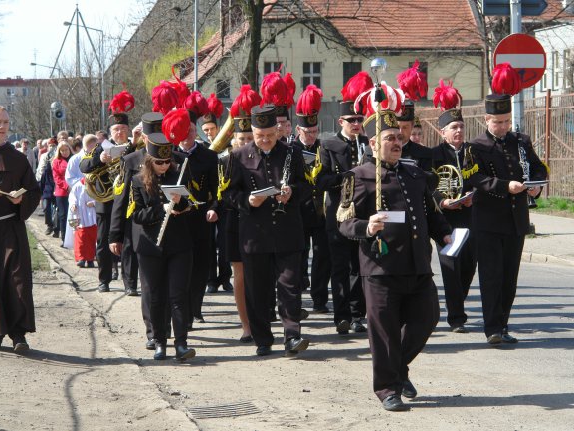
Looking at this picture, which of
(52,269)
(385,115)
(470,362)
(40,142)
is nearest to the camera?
(385,115)

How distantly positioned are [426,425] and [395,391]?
0.64 metres

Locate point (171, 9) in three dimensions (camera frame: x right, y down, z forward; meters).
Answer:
(-2.74, -4.89, 39.91)

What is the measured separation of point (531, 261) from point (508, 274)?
11.3 m

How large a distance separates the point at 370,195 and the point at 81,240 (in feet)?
46.2

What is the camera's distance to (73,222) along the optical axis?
24.4 metres

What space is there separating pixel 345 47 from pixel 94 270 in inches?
616

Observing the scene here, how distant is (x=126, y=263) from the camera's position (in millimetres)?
20090

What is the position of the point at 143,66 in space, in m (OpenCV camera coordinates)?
(-6.13, -6.38, 71.97)

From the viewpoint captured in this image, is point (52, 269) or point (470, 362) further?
point (52, 269)

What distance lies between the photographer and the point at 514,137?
1440 cm

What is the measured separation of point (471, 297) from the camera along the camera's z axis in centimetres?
1941

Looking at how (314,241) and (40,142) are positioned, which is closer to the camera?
(314,241)

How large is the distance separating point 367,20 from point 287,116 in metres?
21.7

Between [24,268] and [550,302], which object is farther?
[550,302]

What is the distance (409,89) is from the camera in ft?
52.0

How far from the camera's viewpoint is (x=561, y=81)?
245 feet

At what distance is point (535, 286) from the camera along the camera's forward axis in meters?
20.6

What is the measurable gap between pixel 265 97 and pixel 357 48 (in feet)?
84.3

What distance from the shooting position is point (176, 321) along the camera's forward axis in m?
13.9

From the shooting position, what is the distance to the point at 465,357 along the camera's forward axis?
1364cm

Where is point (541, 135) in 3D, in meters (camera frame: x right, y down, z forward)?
(5.62, -1.76, 37.07)

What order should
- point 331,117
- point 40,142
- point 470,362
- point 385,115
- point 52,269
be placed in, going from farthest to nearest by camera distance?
point 331,117 > point 40,142 > point 52,269 > point 470,362 > point 385,115
